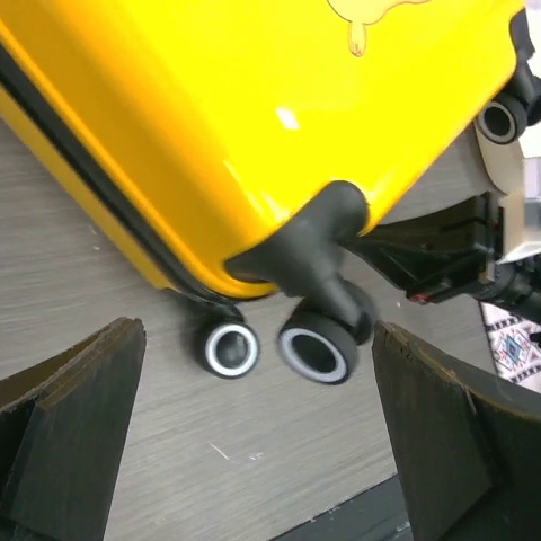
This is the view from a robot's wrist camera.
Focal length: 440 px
the wheel at pixel (319, 349) offset from the gripper tips along pointing direction	57 millimetres
the wheel at pixel (319, 349) L-R distance from jaws	36 millimetres to the right
